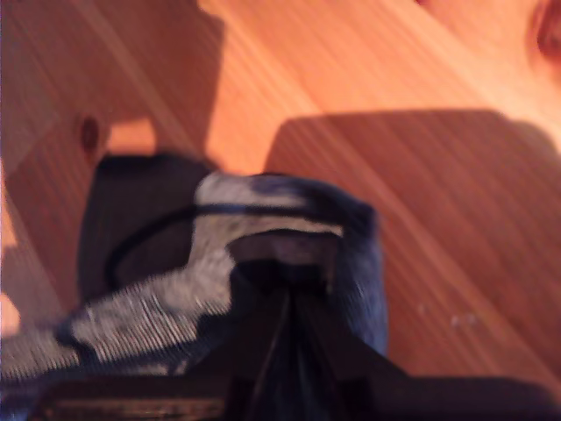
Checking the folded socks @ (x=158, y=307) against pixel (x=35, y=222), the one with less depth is the folded socks @ (x=158, y=307).
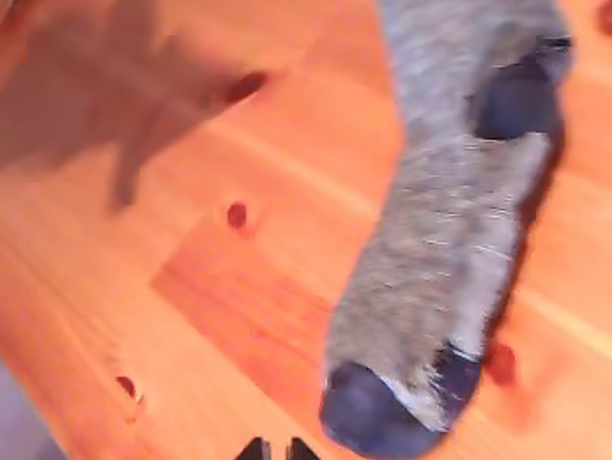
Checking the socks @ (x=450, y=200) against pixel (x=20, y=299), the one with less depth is the socks @ (x=450, y=200).
